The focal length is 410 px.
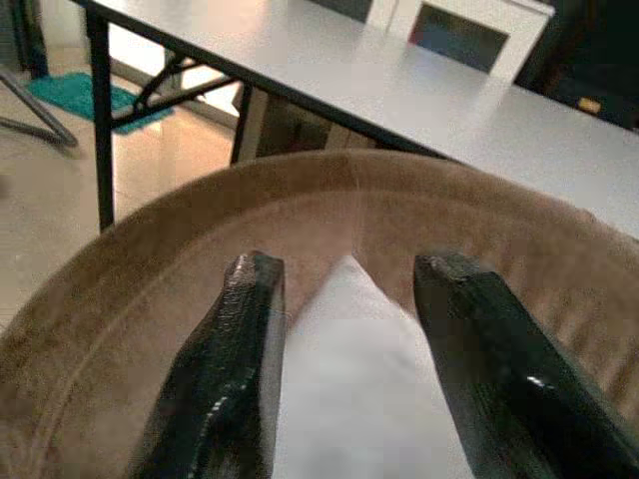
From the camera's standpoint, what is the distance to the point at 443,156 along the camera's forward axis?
49.8 centimetres

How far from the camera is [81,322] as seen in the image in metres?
0.296

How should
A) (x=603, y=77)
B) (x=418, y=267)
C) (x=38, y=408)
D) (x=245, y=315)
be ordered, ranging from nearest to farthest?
1. (x=245, y=315)
2. (x=418, y=267)
3. (x=38, y=408)
4. (x=603, y=77)

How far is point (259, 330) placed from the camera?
0.212ft

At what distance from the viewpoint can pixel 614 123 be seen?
3.217 feet

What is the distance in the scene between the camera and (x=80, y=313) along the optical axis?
298 millimetres

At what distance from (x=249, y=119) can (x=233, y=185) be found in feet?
3.383

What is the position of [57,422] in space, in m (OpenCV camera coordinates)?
(-0.188, 0.133, 0.291)

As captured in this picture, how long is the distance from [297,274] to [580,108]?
38.39 inches

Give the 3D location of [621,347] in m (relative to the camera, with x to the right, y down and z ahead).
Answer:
(0.291, 0.106, 0.386)

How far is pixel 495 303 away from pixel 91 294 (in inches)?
12.26

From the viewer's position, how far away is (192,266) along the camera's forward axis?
333 mm

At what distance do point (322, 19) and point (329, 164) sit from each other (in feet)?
1.882

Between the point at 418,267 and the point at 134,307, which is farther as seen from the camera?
the point at 134,307

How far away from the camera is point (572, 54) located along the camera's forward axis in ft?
3.139

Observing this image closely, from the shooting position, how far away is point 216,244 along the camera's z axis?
345 millimetres

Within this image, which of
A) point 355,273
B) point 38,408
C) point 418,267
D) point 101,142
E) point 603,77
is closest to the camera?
point 418,267

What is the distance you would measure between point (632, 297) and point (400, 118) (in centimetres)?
32.7

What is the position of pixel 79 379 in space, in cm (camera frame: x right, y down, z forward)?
(-17.4, 10.4, 29.4)

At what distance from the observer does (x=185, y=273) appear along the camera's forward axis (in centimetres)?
33.0

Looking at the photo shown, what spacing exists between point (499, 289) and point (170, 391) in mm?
57

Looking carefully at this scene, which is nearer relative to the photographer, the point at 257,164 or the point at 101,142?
the point at 257,164

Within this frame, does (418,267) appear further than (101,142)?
No
